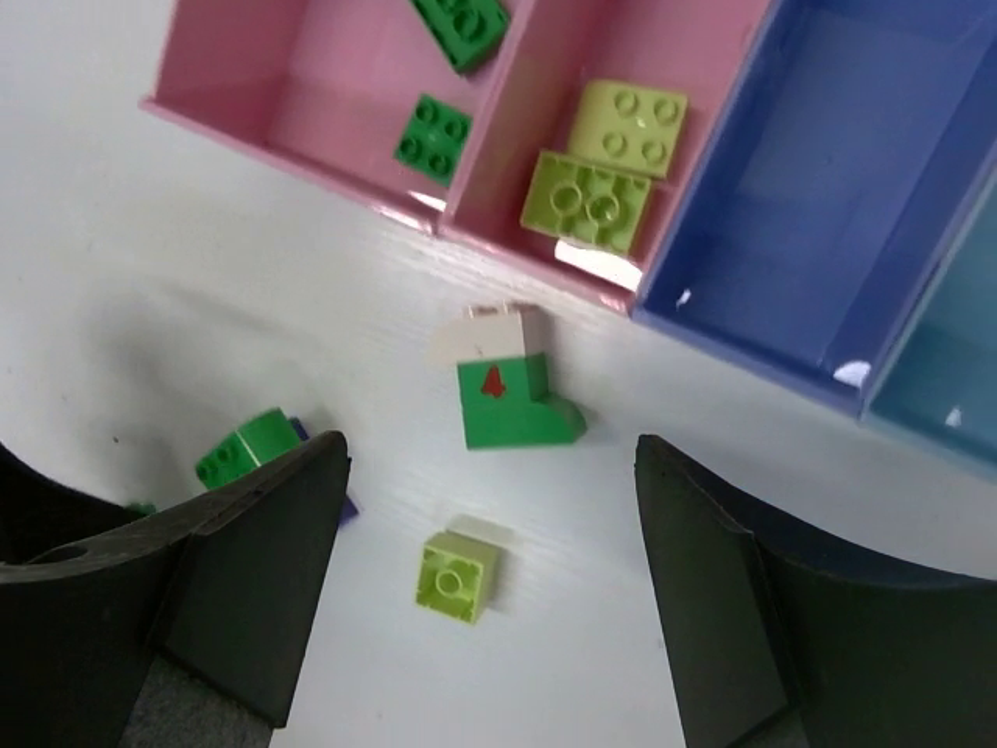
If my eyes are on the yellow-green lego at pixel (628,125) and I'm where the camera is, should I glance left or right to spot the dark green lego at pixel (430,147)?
left
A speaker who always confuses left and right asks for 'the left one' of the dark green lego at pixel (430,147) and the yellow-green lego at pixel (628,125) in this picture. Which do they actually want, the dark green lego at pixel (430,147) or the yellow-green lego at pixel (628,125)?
the yellow-green lego
